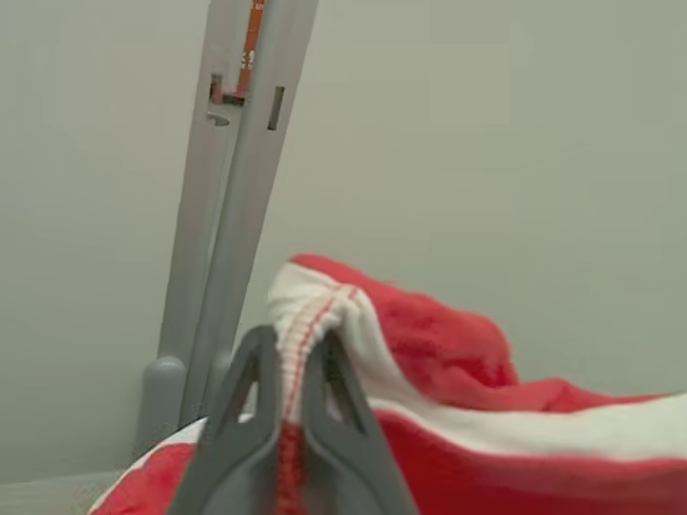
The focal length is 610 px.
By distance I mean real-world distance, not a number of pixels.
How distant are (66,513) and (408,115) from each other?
16.41 inches

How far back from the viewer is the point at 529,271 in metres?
0.701

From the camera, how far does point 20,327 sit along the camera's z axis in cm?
48.1

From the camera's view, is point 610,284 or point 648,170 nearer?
point 648,170

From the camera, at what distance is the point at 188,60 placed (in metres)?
0.445

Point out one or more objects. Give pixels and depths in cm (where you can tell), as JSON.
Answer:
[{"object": "garment", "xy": [595, 483]}, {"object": "grey post", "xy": [233, 195], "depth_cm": 51.1}]

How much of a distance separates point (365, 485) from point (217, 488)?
0.018 metres

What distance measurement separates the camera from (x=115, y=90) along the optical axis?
431 millimetres

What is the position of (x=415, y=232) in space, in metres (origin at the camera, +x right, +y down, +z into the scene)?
(0.070, -0.024, 0.608)

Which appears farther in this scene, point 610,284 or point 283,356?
point 610,284

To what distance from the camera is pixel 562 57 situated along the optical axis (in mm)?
582

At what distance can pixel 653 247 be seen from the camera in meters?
0.771

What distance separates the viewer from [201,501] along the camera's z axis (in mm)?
65

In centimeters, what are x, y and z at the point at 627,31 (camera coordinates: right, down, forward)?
(25.9, -20.6, 60.1)

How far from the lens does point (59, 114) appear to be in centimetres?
42.1

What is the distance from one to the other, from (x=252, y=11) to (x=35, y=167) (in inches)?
7.70

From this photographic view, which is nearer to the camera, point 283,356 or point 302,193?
point 283,356

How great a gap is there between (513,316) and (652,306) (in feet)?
0.752
